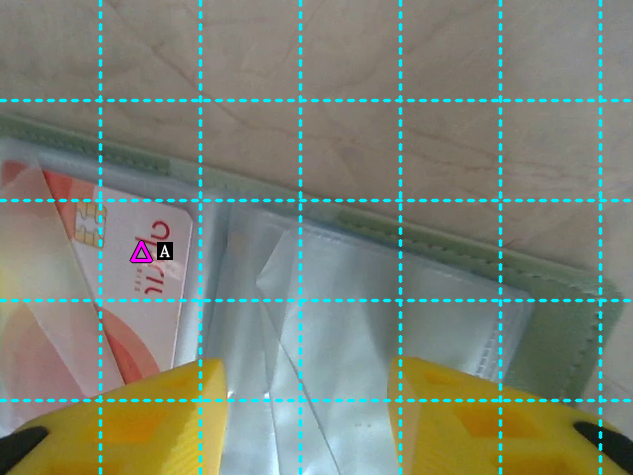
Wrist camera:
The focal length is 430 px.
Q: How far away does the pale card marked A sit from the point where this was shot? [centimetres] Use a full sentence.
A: The pale card marked A has a depth from the camera of 10.6 cm.
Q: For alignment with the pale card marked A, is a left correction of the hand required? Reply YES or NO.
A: YES.
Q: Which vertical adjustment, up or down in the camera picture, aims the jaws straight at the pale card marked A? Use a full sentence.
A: For the jaws to point directly at the pale card marked A, the camera frame direction is up.
